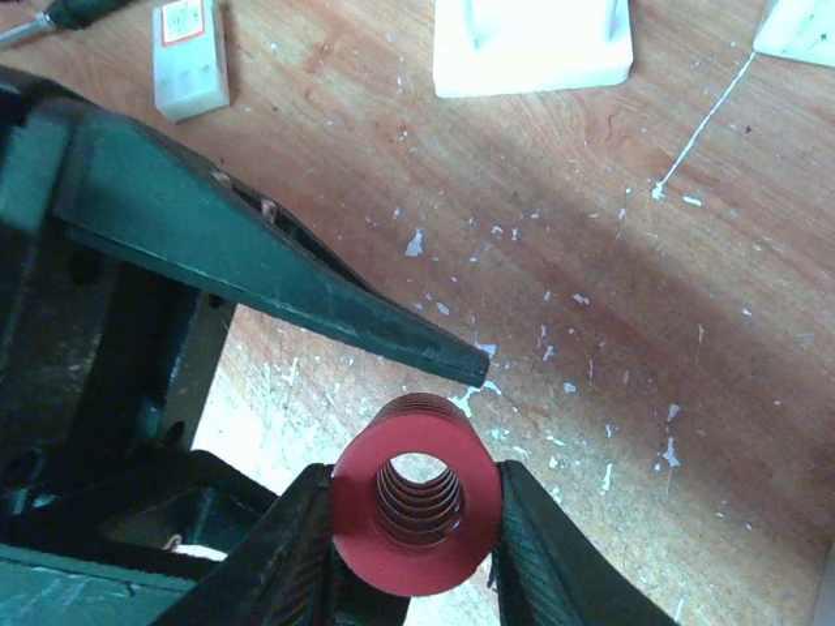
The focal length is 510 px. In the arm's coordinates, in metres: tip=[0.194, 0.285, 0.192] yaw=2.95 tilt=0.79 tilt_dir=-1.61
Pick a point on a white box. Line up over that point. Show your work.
White box: pixel (189, 46)
Going straight down, the gripper lands at: (422, 484)
Offset right in the picture ≈ -0.193 m
Offset up in the picture ≈ 0.294 m
Picture right, in the arm's axes = (cos(yaw), sin(yaw)) = (cos(2.95), sin(2.95)) = (-0.982, 0.190)
Picture up, in the arm's axes = (-sin(yaw), cos(yaw)) = (-0.190, -0.982)
Move = offset right × picture right + offset up × picture up = -0.193 × (-0.982, 0.190) + 0.294 × (-0.190, -0.982) = (0.134, -0.325) m
Target = tip + move = (0.194, 0.285) + (0.134, -0.325) = (0.328, -0.040) m
Length of the move = √(0.134² + (-0.325)²) = 0.352 m
Lined up before moving (within 0.02 m)? 0.352 ≥ 0.02, so no
